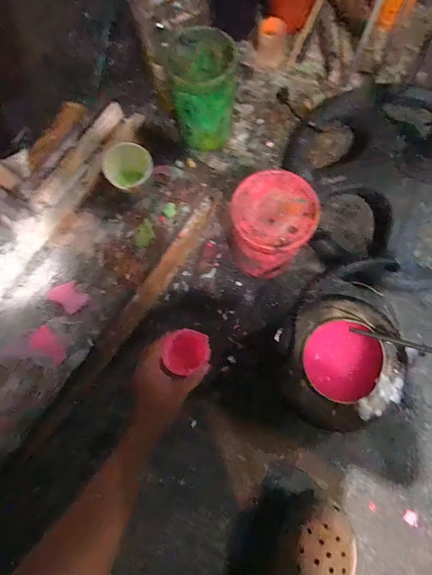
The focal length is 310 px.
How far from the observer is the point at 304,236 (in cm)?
47.7

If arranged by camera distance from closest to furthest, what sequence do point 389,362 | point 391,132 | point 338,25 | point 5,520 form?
point 389,362 < point 5,520 < point 391,132 < point 338,25

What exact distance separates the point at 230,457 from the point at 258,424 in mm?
78

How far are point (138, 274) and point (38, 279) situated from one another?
19.9cm

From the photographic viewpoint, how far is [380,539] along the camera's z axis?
1.741 feet

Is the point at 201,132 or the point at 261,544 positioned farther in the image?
the point at 201,132

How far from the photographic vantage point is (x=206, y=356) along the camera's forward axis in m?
0.53

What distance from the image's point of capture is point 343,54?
30.70 inches

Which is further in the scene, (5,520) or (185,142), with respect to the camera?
(185,142)

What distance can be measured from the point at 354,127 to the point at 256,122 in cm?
22.2

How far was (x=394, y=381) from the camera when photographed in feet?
1.54

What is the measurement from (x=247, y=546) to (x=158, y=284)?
47.6 cm

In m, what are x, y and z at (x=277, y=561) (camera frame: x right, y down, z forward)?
(0.095, 0.422, 0.484)

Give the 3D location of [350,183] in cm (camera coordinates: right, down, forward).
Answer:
(28.0, -21.7, 65.2)

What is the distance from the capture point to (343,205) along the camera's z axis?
66.4 centimetres

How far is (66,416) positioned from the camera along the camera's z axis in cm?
57.8

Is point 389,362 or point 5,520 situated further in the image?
point 5,520

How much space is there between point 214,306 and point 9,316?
40.0 centimetres

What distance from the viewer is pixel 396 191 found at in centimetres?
63.0

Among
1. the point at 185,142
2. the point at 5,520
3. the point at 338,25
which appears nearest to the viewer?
the point at 5,520

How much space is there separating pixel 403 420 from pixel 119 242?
2.112 ft

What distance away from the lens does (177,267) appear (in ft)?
2.16

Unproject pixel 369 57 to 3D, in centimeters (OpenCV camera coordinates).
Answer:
(37.4, -56.1, 76.4)
